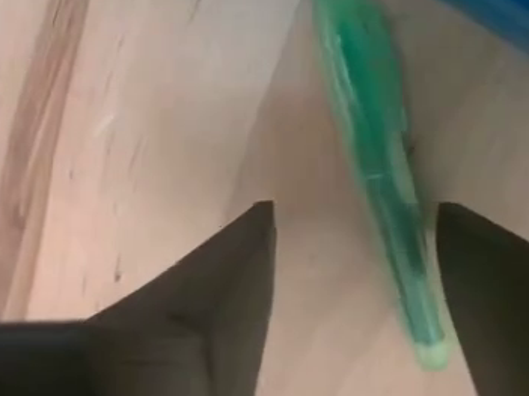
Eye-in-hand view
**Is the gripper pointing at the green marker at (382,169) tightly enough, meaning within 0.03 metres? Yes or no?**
yes

